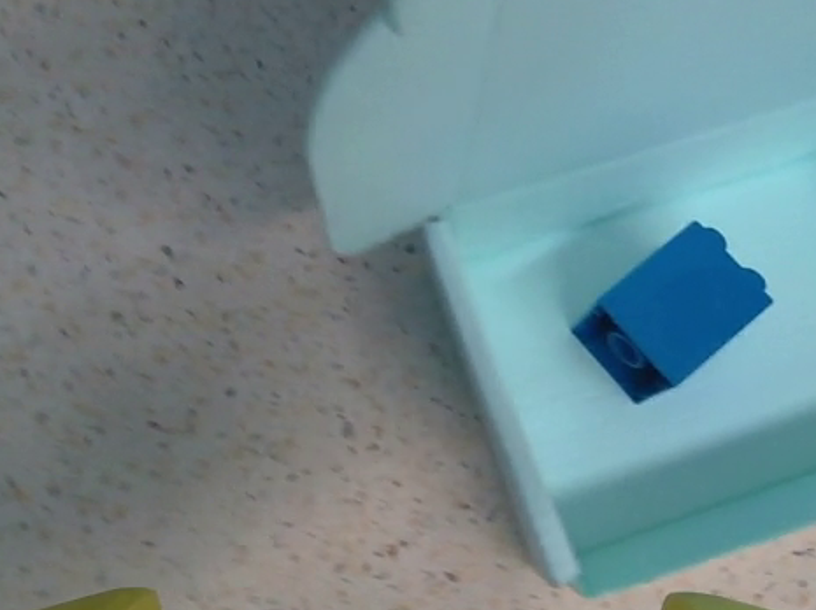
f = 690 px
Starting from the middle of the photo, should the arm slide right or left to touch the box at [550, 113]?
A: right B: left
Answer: A
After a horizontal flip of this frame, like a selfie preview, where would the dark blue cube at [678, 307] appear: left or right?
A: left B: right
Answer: A
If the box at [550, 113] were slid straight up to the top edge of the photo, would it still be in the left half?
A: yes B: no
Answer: B
